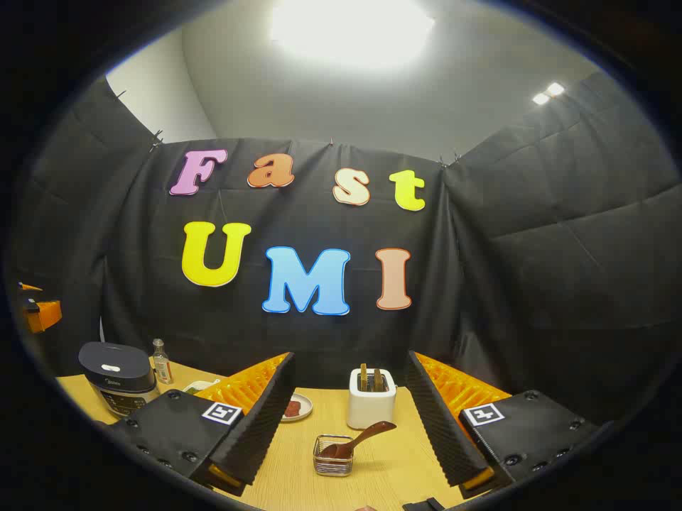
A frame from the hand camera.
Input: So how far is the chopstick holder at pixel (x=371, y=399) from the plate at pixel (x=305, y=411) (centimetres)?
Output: 24.4 centimetres
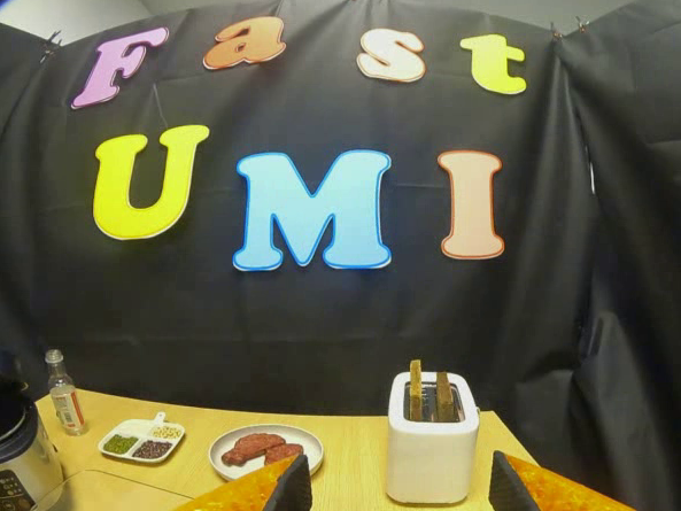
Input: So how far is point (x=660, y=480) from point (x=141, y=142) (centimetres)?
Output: 152.5 centimetres
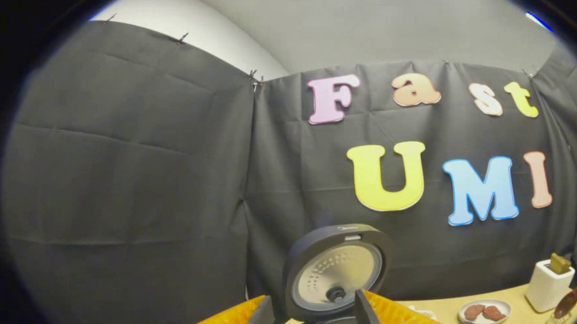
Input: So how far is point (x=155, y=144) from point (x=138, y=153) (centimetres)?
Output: 9.7 centimetres
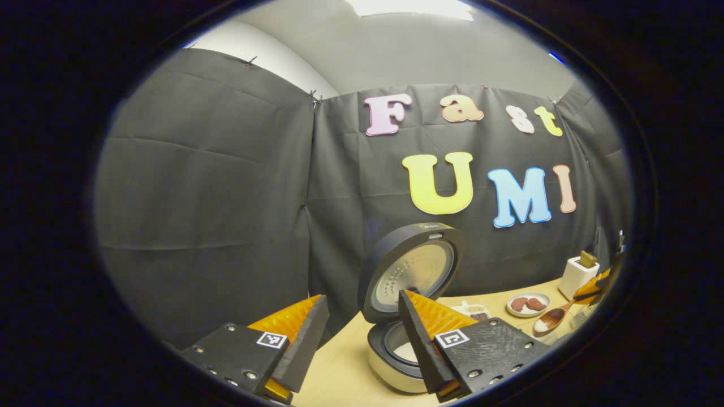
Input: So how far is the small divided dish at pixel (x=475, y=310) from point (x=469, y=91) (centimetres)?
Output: 138.2 centimetres
